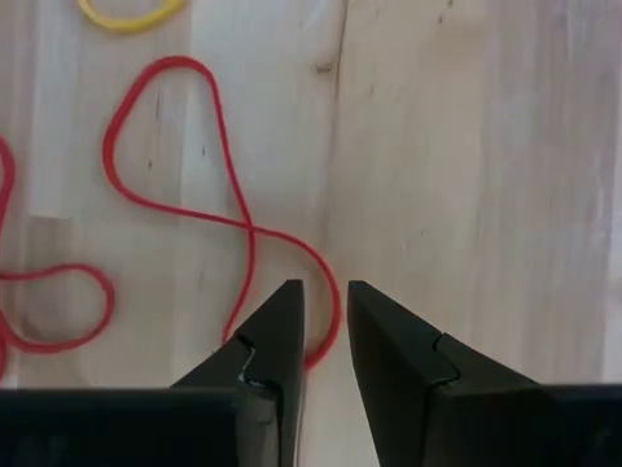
The image puts the point at column 172, row 254 at a depth of 0.122 m.
Looking through the camera, the point at column 412, row 321 is about 0.083 m away.
From where the picture was taken, the point at column 205, row 253 is about 0.122 m away.
Measured from the camera, the point at column 233, row 134 is 0.123 m away.
In camera coordinates, the point at column 556, row 166 has a depth of 0.132 m.
The camera sees the point at column 69, row 25 at a depth of 0.118 m.
Looking through the camera, the point at column 178, row 36 is about 0.121 m away.
